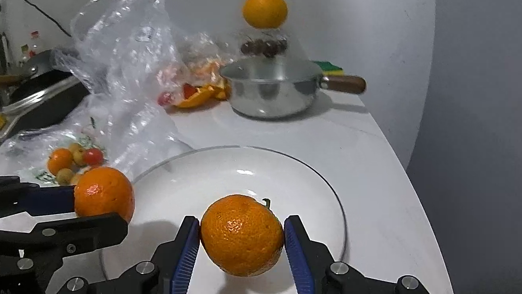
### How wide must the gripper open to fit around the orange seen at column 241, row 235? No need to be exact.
The orange seen at column 241, row 235: about 4 centimetres.

